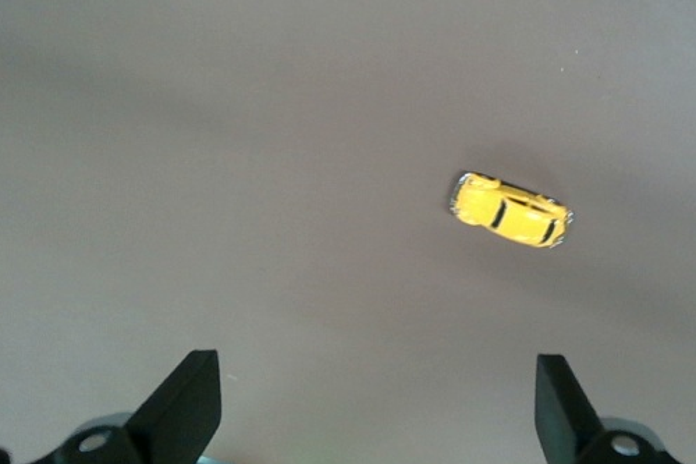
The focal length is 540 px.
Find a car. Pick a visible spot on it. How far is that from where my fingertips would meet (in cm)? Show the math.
Where the fingertips would meet: at (382, 365), depth ≈ 16.4 cm
Car: at (524, 216), depth ≈ 48.6 cm
Forward = object depth - fingertip depth = 48.6 - 16.4 = 32.2 cm
Right of the fingertips ≈ 10.6 cm
Down from the fingertips ≈ -1.7 cm
Straight-line distance = √(forward² + right² + down²) = √(32.2² + 10.6² + (-1.7)²) = 33.9 cm
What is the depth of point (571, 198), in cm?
51.7
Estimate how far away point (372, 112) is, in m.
0.494
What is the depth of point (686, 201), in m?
0.514
